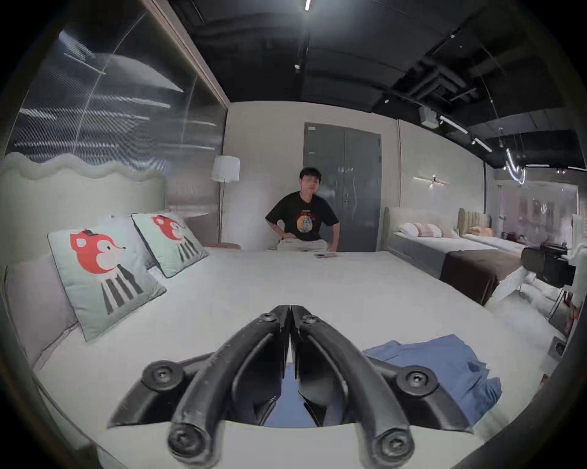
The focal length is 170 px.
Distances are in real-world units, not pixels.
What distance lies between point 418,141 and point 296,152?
8.563ft

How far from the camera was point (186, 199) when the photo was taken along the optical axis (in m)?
1.732

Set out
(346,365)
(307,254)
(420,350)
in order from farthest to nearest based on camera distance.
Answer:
1. (307,254)
2. (420,350)
3. (346,365)

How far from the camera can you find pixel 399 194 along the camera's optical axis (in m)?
2.873

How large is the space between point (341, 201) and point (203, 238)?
223.3 centimetres

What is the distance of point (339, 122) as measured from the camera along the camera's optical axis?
2.599 meters

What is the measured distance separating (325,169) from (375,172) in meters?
0.955

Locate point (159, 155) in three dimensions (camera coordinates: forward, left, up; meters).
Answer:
(1.127, 1.185, 0.692)

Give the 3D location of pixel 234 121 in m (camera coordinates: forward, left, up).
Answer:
(2.504, 1.033, 1.962)

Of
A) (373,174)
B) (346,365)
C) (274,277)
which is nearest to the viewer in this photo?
(346,365)

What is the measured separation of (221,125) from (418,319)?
10.910ft

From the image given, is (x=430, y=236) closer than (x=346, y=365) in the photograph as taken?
No

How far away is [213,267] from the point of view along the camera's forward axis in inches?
35.28

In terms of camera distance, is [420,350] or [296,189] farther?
[296,189]

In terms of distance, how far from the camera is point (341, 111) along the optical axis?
2561 millimetres

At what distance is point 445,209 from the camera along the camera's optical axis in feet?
9.625

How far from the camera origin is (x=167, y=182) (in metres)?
1.322

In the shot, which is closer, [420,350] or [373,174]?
[420,350]

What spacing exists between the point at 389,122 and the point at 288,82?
208.2 centimetres

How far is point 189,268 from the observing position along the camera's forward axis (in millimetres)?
844

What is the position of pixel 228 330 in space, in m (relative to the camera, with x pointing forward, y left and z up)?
(0.435, 0.192, -0.283)

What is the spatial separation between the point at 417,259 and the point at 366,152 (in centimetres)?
200.4

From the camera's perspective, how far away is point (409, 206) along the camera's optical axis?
9.462 ft
